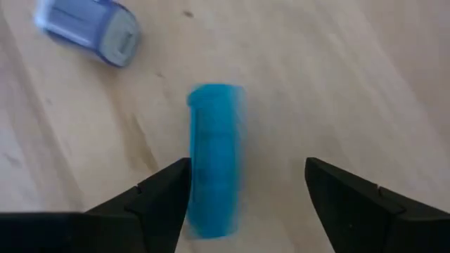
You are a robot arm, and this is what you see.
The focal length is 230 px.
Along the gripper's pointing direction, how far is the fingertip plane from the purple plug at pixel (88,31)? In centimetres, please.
Roughly 1.6 centimetres.
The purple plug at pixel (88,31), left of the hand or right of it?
Left.
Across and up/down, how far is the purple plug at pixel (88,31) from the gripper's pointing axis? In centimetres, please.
Left by 7.3 centimetres, up by 6.0 centimetres.
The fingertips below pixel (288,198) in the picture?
No.
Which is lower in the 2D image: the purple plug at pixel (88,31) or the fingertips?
The fingertips.
